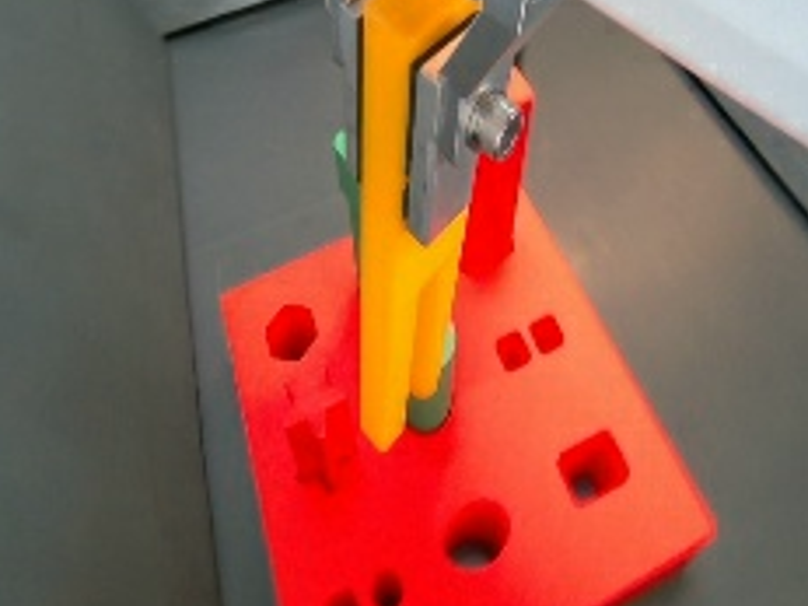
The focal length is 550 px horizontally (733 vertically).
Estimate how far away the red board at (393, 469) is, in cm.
31.7
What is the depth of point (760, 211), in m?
0.450
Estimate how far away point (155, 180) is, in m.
0.482
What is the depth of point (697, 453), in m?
0.361
